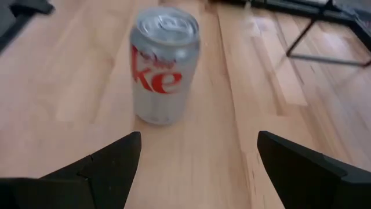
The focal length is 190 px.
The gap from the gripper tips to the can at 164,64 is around 7.5 cm.
